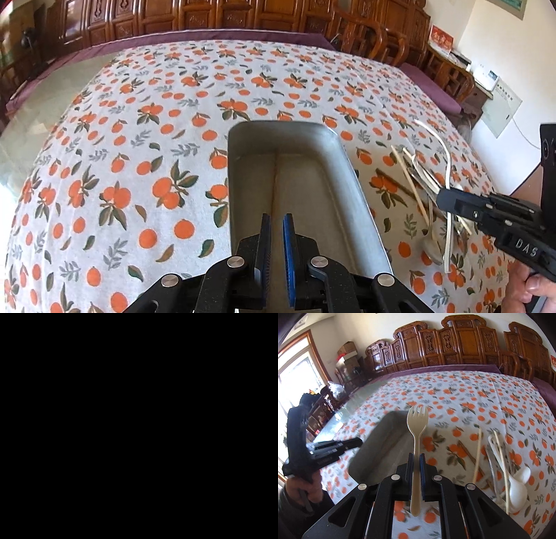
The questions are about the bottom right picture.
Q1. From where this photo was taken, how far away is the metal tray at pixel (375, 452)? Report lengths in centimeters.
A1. 27.8

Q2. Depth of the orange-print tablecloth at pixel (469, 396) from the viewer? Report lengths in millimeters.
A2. 333

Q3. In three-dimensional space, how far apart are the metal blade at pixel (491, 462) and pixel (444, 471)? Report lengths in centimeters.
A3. 9.9

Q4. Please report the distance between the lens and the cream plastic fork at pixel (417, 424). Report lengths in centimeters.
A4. 15.8

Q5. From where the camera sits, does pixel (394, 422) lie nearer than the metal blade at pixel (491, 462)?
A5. No

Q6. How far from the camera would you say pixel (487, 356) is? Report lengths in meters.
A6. 0.748

